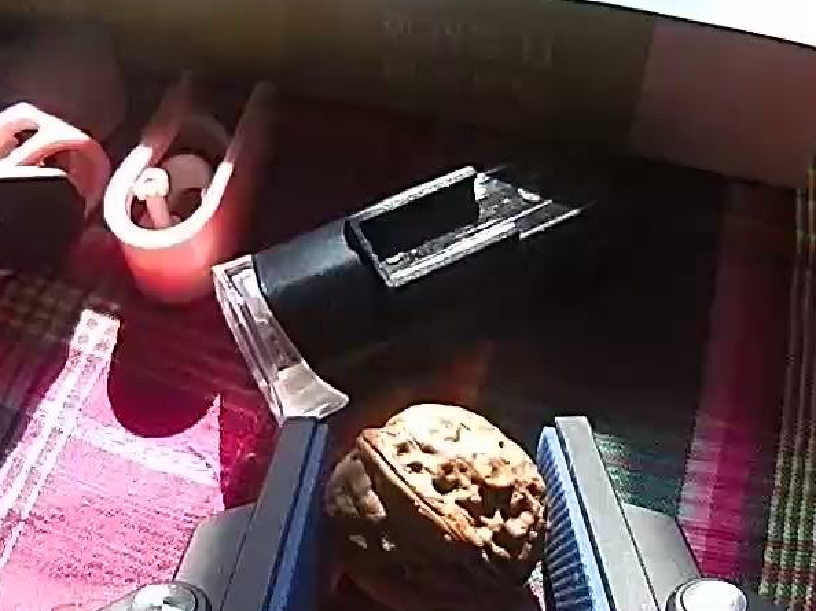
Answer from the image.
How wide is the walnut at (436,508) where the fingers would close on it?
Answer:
The walnut at (436,508): about 1.1 in.
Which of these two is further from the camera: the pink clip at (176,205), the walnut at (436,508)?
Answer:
The pink clip is further.
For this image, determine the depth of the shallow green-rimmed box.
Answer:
The camera is 5.6 in from the shallow green-rimmed box.
